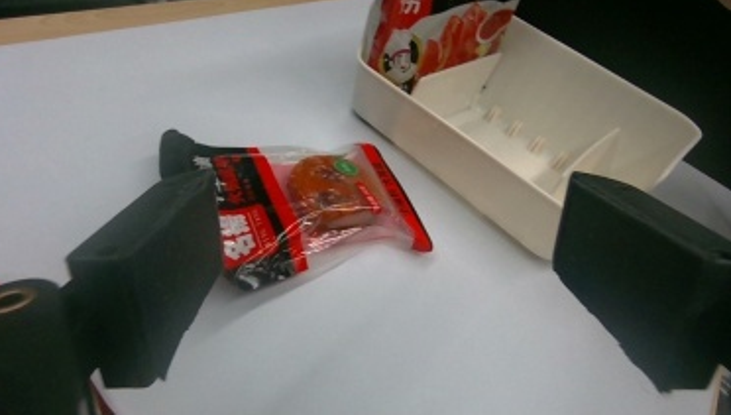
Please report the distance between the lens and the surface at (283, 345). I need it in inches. Looks like 8.3 in.
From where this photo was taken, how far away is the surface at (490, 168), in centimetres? About 28.6 cm from the camera.
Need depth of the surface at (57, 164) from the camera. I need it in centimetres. 25.1 cm, roughly.
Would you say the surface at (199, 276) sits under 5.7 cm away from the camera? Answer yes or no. No
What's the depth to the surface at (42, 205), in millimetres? About 229 mm.
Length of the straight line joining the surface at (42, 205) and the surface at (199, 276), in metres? 0.206 m
